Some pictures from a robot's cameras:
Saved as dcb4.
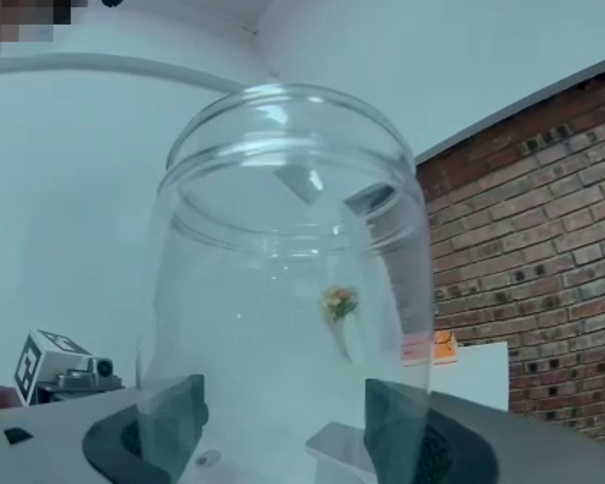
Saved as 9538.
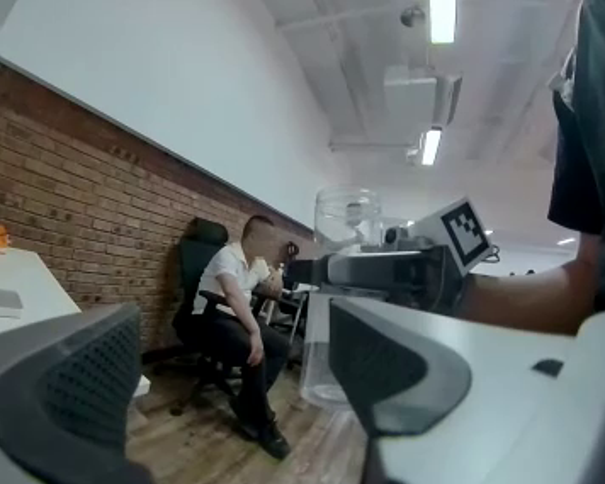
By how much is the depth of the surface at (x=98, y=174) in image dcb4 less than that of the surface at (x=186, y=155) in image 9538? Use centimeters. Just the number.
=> 83.1
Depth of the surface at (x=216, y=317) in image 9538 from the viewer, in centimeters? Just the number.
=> 134.0
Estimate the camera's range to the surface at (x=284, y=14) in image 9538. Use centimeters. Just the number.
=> 176.7
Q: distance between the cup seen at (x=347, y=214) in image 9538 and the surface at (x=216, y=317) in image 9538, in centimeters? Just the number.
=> 130.3
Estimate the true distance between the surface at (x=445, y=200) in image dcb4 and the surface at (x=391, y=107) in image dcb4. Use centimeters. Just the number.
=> 41.0
